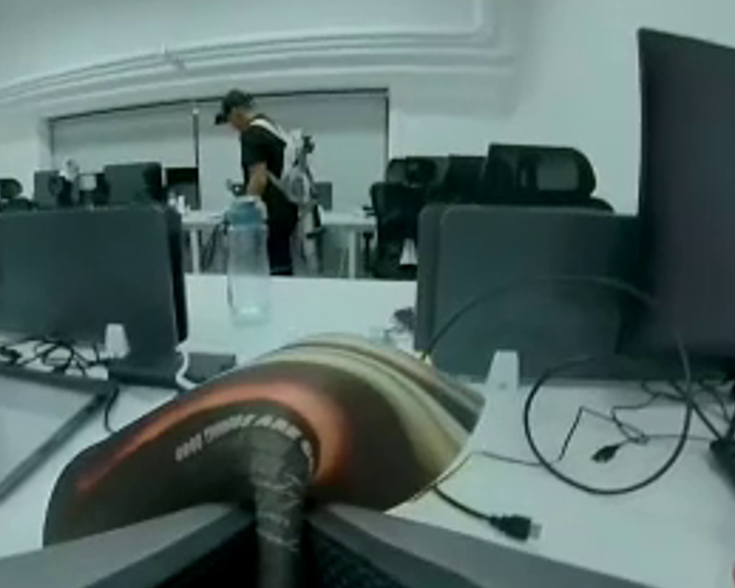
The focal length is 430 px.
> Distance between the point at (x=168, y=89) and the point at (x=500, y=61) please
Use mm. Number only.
2868
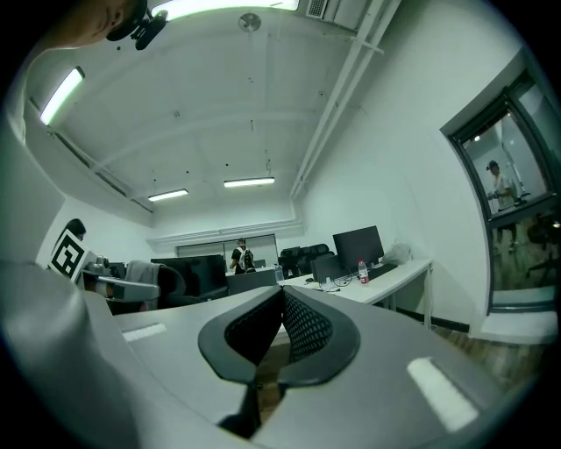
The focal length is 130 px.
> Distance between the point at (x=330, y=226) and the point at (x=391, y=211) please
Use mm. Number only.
1521
